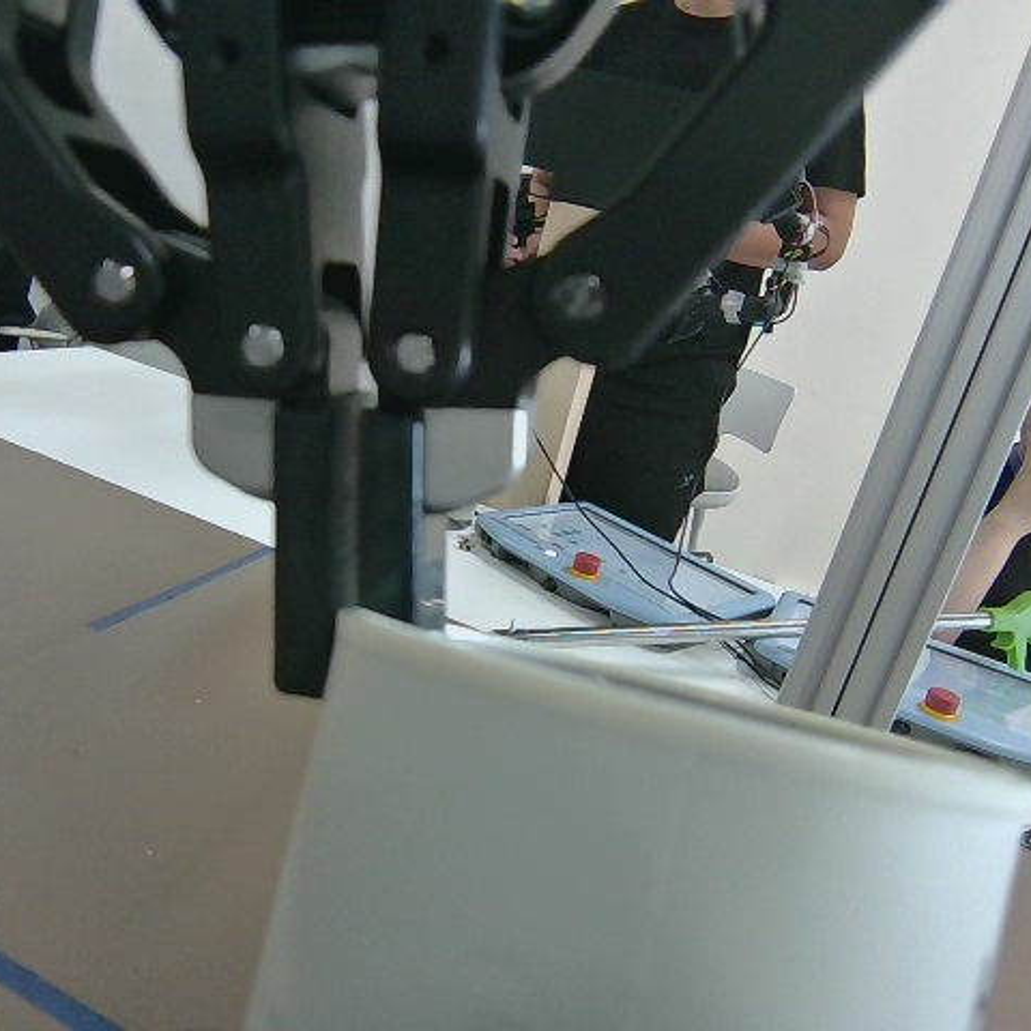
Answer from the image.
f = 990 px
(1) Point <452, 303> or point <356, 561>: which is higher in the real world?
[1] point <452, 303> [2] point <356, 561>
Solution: 1
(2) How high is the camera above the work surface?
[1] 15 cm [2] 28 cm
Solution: 2
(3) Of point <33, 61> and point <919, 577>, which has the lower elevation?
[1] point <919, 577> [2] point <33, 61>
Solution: 1
